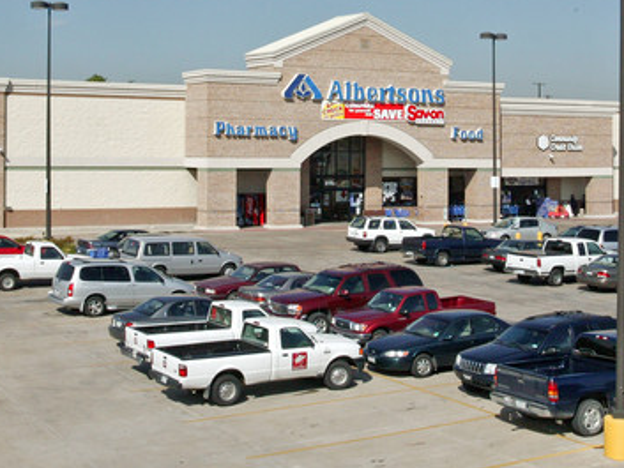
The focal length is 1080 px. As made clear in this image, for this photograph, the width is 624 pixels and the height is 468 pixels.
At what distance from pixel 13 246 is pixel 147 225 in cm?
2136

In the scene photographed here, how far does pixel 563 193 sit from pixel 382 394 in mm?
54242

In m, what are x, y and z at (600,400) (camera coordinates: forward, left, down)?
(18.19, -4.82, 2.76)

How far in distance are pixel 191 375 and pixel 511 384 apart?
18.6 feet

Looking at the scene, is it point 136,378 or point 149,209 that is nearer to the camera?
point 136,378

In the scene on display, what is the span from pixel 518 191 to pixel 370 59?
16198 mm

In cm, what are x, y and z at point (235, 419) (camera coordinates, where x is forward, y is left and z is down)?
(1921, 133, 324)

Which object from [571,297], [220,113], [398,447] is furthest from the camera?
[220,113]

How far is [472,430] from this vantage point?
18.4 meters

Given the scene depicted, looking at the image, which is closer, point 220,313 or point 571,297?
point 220,313

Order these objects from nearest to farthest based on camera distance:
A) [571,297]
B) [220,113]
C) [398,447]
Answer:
[398,447]
[571,297]
[220,113]

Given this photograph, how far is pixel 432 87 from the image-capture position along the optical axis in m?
63.6

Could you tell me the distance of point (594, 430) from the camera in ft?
59.5

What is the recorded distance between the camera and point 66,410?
19.6 m

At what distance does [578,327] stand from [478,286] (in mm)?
16001

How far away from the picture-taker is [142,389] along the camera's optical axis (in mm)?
21343

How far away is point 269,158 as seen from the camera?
59.1 meters

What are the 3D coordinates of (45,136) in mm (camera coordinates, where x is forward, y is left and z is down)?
(57221, 14204, -5206)

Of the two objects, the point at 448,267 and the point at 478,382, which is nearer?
the point at 478,382

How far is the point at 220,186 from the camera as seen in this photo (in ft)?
191

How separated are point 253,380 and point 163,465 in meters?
4.32

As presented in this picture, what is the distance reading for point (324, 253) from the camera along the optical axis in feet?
157

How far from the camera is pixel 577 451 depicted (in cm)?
1724
